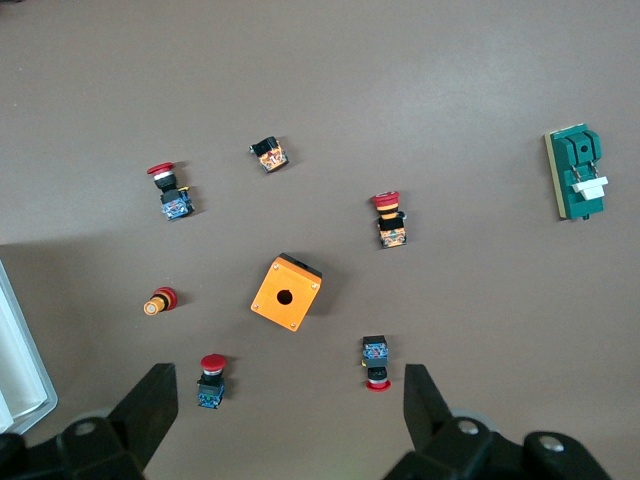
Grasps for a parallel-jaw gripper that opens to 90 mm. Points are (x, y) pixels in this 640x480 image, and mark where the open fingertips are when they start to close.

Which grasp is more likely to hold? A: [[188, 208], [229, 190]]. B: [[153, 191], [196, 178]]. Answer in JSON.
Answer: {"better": "B", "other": "finger_hits_object"}

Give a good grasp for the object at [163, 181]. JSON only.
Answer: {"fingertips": [[158, 196], [193, 184]]}

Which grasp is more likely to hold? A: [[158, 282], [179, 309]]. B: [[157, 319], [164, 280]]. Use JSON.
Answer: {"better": "B", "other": "slips"}

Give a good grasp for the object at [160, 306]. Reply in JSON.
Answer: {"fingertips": [[152, 287], [172, 313]]}

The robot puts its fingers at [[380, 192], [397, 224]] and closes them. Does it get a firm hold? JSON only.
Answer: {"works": false, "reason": "finger_hits_object"}

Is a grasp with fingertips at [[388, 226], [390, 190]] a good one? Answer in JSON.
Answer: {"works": false, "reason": "finger_hits_object"}

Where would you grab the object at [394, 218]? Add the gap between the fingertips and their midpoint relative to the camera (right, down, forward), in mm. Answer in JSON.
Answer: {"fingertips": [[371, 222], [410, 215]], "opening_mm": 57, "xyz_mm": [97, -36, 555]}

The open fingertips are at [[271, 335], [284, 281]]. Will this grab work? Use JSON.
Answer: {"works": false, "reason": "finger_hits_object"}

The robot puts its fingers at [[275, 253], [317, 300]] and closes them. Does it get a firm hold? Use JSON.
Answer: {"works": true}

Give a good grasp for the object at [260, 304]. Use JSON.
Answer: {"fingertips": [[260, 275], [316, 304]]}

